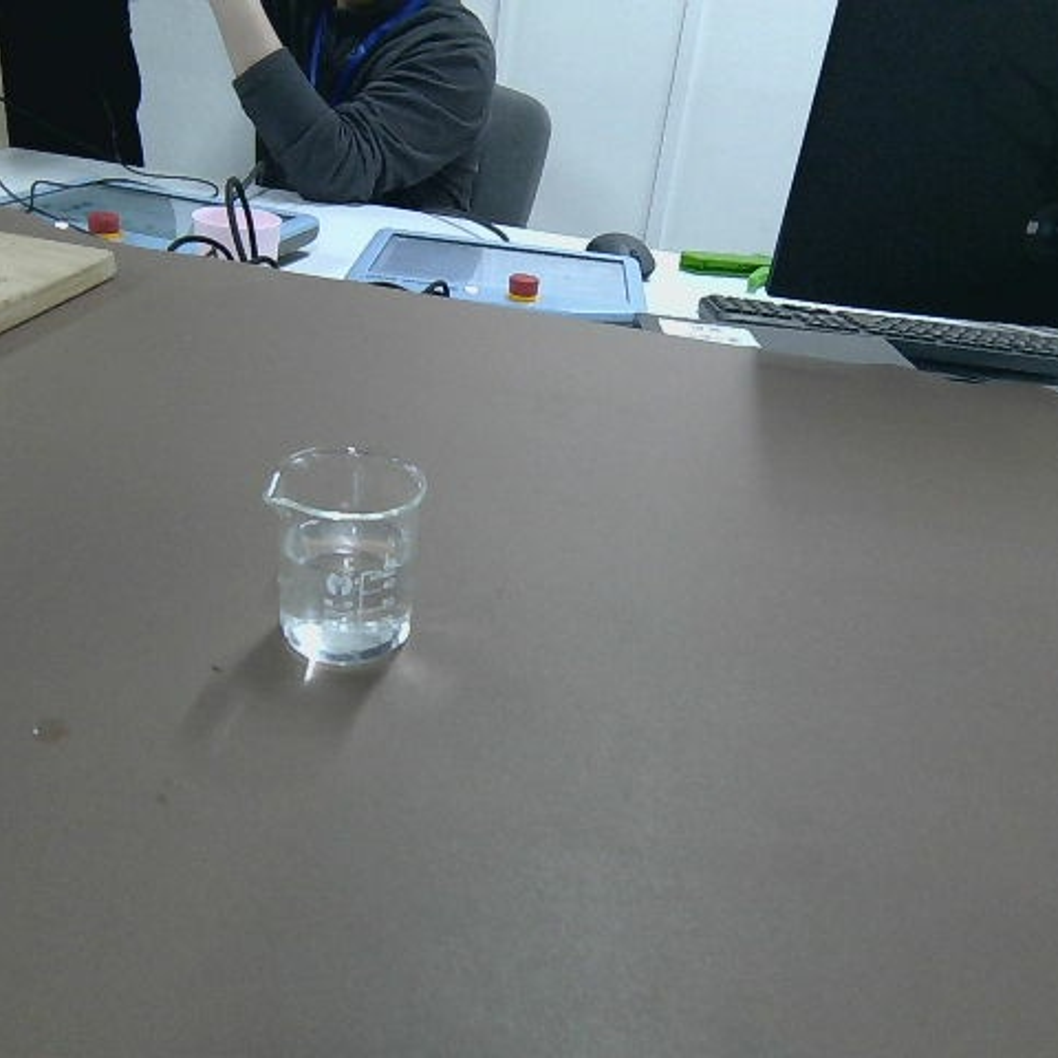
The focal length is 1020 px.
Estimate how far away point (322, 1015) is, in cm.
23.3
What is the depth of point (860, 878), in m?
0.29
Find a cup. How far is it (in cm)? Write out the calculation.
Pixel: (329, 545)
Opposite edges: (325, 665), (348, 448)
Size in the image = √((348 − 325)² + (665 − 448)²) = 218 px
Actual size ≈ 7.5 cm
Depth = focal length × actual size ÷ size in the image = 1020 × 7.5 ÷ 218 = 35.1 cm
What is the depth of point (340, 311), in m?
0.66
